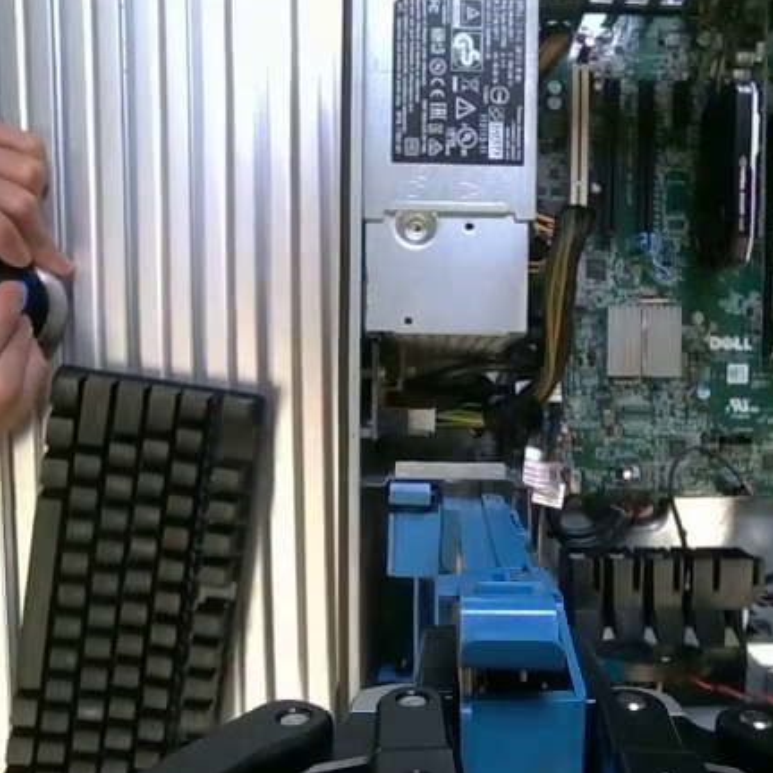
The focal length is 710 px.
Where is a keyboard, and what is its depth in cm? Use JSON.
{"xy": [120, 586], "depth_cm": 41.6}
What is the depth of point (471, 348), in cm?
33.0
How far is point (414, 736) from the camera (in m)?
0.098
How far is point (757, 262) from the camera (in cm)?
42.3
